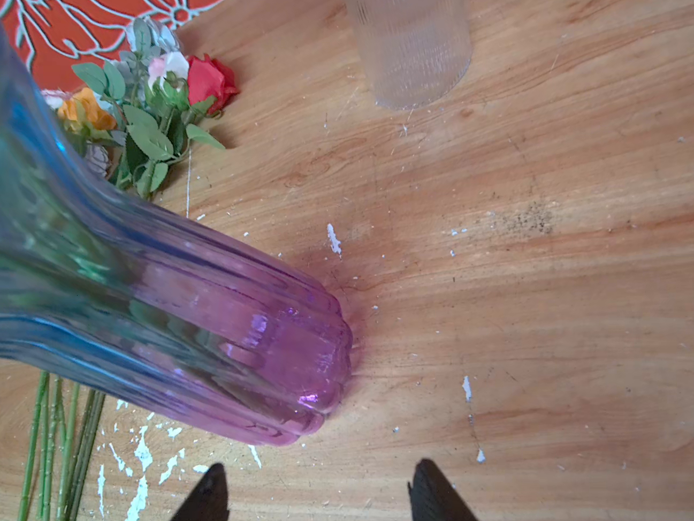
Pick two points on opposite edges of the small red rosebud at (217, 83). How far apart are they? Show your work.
Physical size: about 5.0 cm
Opposite edges: (188, 86), (234, 82)
Apparent size = sqrt((234 - 188)^2 + (86 - 82)^2) = 46 px
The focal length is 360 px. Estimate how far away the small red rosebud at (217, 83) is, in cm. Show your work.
Depth = focal length * physical size / apparent size = 360 * 5.0 / 46 = 39.1 cm
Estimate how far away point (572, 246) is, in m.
0.210
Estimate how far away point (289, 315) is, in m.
0.186
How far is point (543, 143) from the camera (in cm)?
24.0
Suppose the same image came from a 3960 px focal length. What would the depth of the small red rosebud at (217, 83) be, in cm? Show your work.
Depth = focal length * physical size / apparent size = 3960 * 5.0 / 46 = 430.4 cm
